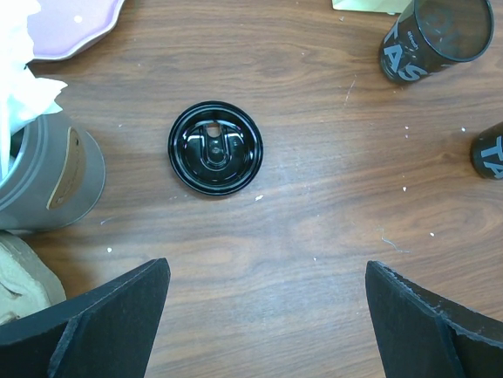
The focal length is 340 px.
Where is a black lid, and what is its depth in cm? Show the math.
Position in the image: (215, 147)
Endpoints: (181, 114), (249, 181)
Apparent span = sqrt((249 - 181)^2 + (181 - 114)^2) = 95 px
Physical span ≈ 8.8 cm
Depth = focal length * physical span / apparent span = 340 * 8.8 / 95 = 31.5 cm
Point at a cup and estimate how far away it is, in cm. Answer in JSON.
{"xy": [438, 34], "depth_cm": 37.9}
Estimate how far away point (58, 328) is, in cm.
7.7
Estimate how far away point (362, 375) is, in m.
0.374
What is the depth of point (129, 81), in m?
0.327
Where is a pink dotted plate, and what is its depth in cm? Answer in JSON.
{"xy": [66, 26], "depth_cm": 30.7}
